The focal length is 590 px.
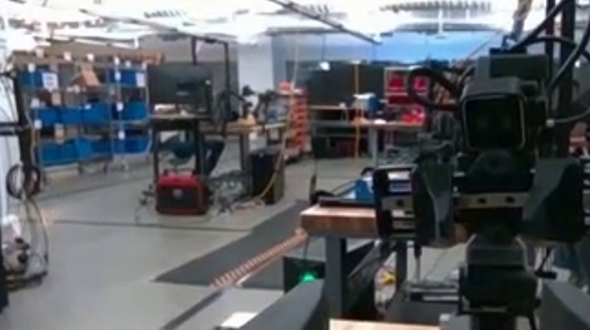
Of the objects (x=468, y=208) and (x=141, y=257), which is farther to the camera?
(x=141, y=257)

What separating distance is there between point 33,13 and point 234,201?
7.979ft

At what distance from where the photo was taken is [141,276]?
4.005 m

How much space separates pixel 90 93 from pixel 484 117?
6.072 meters

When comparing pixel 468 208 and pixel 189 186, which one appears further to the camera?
pixel 189 186

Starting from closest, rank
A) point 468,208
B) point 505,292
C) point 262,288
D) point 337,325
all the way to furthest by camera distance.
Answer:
point 468,208 < point 505,292 < point 337,325 < point 262,288

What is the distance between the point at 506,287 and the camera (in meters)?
0.632

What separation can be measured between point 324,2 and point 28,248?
328.1 centimetres

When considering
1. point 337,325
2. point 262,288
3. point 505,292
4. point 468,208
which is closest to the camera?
point 468,208

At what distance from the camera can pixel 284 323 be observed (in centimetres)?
8.4

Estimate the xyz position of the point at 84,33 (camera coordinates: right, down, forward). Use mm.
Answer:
(-1949, -1234, 6130)

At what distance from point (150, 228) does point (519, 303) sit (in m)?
4.895

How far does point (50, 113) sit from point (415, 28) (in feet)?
11.352

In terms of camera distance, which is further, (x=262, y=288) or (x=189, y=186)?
(x=189, y=186)

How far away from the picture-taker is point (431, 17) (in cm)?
548.5

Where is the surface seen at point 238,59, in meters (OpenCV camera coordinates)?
(-0.522, -1.031, 6.082)

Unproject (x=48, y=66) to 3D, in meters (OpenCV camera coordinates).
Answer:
(-2.191, -0.878, 5.883)

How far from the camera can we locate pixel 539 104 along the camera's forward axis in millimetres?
415

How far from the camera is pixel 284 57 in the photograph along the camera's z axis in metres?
5.954

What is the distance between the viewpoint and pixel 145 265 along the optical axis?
423.8cm

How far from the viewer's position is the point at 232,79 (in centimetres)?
596.6

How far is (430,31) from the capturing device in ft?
18.158

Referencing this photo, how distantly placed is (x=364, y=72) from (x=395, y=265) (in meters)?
3.229
